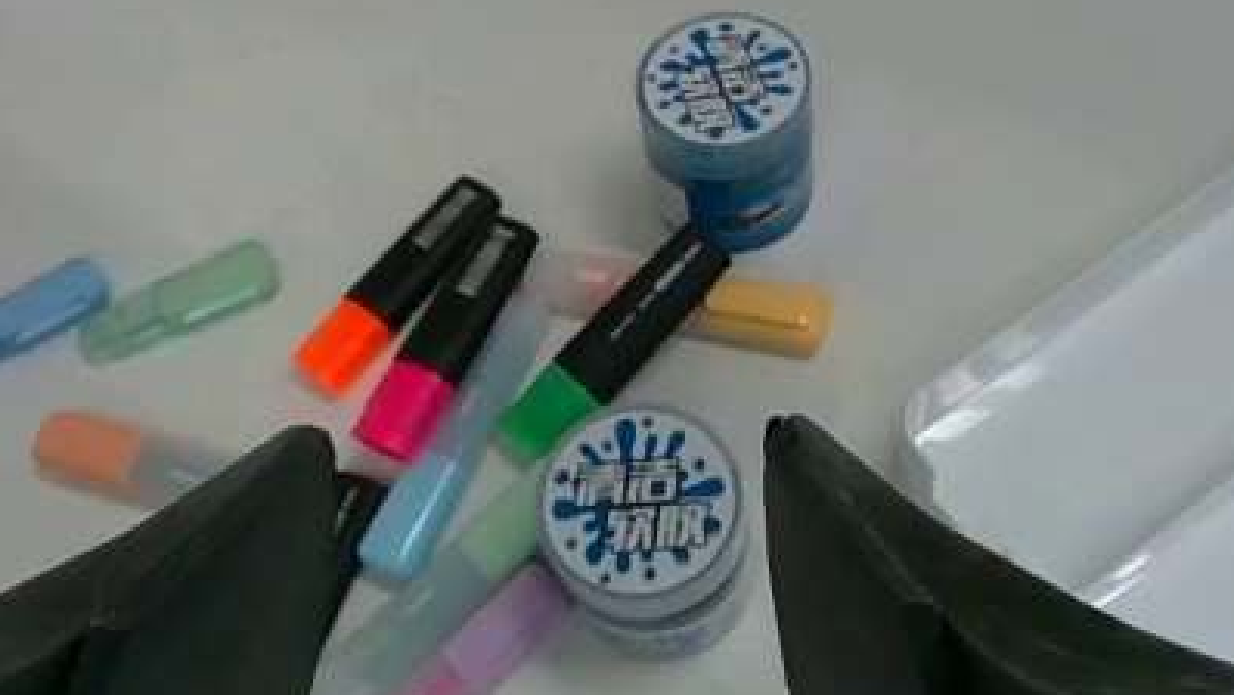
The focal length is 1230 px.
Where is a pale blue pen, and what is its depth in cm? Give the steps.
Pixel: (423, 497)
Edges: (381, 574), (535, 305)
Size in pixels = sqrt((535 - 381)^2 + (574 - 305)^2) = 310 px
Real size ≈ 11.6 cm
Distance = focal length * real size / size in pixels = 1230 * 11.6 / 310 = 46.0 cm
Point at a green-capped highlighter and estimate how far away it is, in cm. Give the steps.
Pixel: (224, 283)
Edges: (81, 345), (275, 262)
Size in pixels = sqrt((275 - 81)^2 + (345 - 262)^2) = 211 px
Real size ≈ 8.6 cm
Distance = focal length * real size / size in pixels = 1230 * 8.6 / 211 = 50.1 cm
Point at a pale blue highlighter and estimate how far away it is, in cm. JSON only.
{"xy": [72, 290], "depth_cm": 50.8}
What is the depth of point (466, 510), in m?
0.444
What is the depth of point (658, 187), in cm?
46.6
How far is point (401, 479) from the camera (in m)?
0.439
